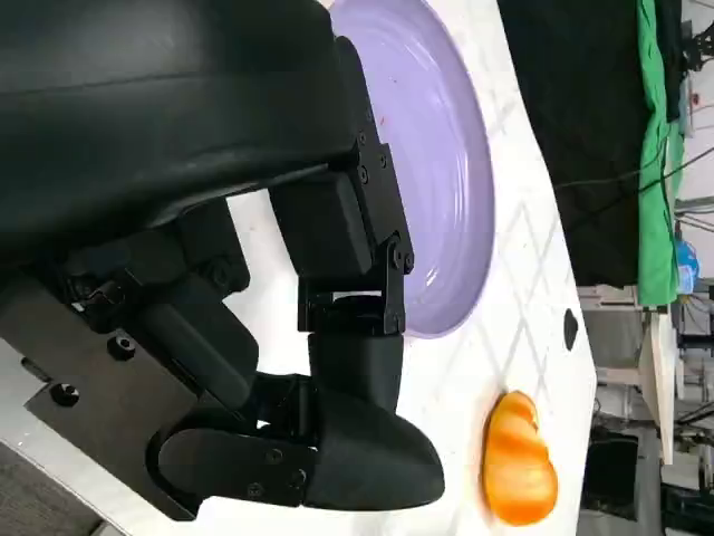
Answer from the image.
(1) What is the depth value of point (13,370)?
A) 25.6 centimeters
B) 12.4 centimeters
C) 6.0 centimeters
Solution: B) 12.4 centimeters
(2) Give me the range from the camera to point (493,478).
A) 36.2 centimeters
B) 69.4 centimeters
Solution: A) 36.2 centimeters
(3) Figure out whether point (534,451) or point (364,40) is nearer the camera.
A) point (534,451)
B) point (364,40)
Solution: B) point (364,40)
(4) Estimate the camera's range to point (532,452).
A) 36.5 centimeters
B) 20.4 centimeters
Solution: A) 36.5 centimeters
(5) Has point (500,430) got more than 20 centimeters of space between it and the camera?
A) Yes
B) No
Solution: A) Yes
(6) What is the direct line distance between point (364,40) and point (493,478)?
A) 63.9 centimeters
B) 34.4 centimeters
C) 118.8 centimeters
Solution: B) 34.4 centimeters
